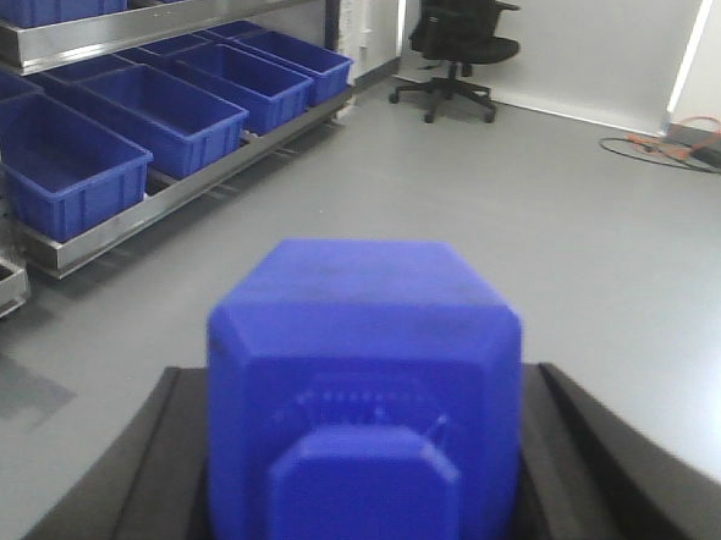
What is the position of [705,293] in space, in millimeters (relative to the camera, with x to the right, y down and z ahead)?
(1153, 78, 2031)

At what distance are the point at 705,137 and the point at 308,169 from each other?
6.991 feet

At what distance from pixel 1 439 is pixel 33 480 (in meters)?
0.142

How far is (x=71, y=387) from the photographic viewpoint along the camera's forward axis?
4.720 feet

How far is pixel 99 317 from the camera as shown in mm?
1658

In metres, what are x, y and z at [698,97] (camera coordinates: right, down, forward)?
(1.763, -0.905, 3.122)

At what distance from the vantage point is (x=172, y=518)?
7.4 centimetres

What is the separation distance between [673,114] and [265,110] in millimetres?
2268

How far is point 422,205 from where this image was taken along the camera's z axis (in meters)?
2.424

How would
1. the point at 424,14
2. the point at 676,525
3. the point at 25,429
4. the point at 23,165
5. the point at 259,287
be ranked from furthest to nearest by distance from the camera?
the point at 424,14
the point at 23,165
the point at 25,429
the point at 259,287
the point at 676,525

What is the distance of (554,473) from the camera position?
0.275 feet

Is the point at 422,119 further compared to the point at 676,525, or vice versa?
the point at 422,119

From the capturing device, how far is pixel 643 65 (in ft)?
10.617

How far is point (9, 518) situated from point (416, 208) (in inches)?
66.36

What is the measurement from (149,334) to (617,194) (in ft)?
6.748

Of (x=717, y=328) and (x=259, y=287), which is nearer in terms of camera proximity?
(x=259, y=287)

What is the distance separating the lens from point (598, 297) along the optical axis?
196.4 centimetres

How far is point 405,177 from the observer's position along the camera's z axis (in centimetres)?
263.2

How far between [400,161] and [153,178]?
1.239 metres

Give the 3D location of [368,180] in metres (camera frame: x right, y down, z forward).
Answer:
(0.035, -0.392, 2.587)

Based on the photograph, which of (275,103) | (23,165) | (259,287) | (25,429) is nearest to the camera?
(259,287)

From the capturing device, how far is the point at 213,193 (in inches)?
92.11

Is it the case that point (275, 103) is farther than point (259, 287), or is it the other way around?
point (275, 103)
